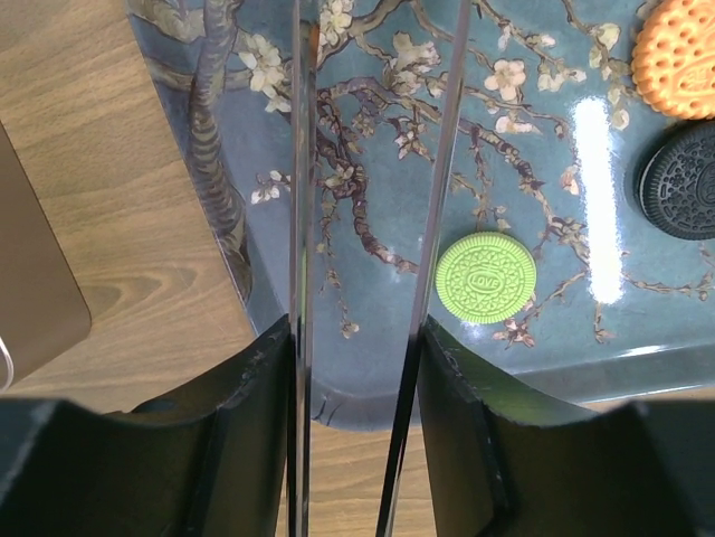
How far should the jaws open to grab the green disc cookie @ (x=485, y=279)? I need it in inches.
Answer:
Roughly 1.7 in
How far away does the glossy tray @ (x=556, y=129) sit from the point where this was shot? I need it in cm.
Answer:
Roughly 17.9 cm
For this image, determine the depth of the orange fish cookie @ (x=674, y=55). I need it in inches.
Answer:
Roughly 6.1 in
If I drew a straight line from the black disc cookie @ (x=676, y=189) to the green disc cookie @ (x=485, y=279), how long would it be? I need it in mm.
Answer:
Roughly 82 mm
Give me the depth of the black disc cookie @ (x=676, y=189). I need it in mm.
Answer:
Roughly 170 mm
